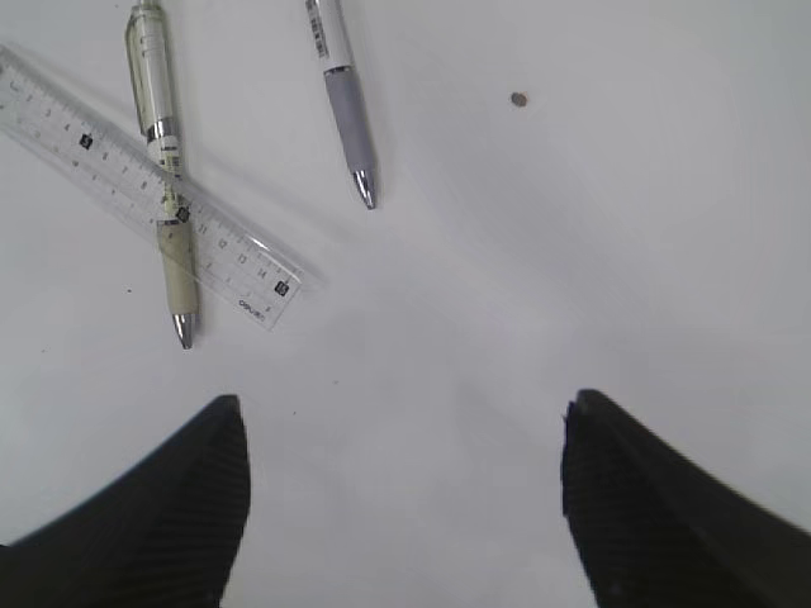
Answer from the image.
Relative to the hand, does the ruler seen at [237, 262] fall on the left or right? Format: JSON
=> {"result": "left"}
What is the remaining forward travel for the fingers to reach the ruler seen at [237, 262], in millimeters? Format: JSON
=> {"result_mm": 133}
